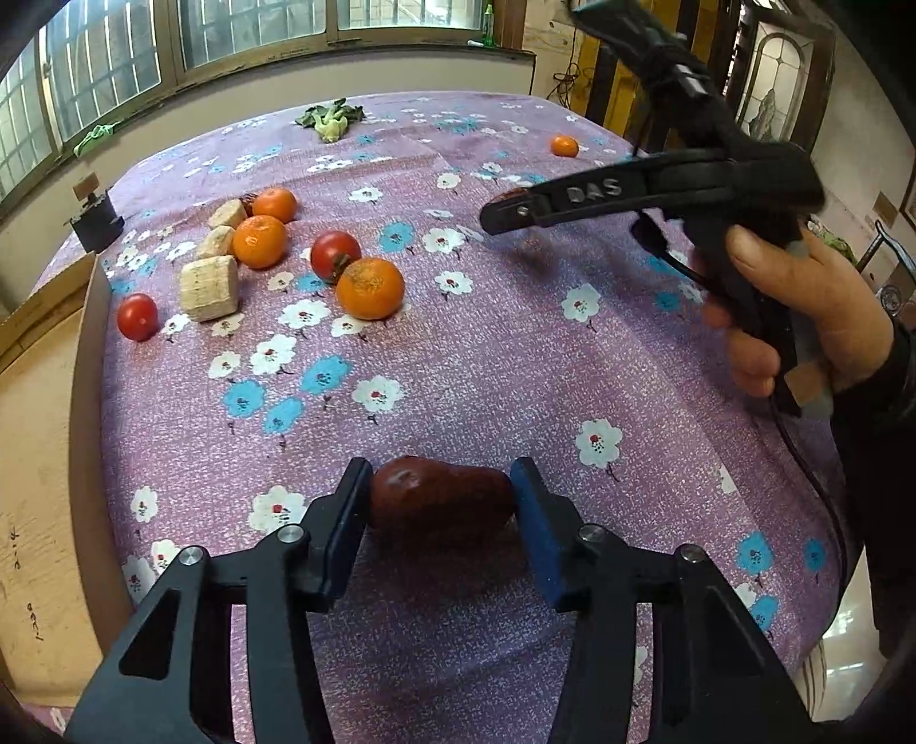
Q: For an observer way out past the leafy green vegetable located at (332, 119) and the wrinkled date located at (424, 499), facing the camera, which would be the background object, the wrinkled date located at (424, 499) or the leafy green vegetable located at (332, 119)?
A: the wrinkled date
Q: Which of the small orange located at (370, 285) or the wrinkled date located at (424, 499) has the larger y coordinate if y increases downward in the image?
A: the wrinkled date
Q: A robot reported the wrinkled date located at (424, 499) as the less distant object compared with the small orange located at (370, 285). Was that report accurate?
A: yes
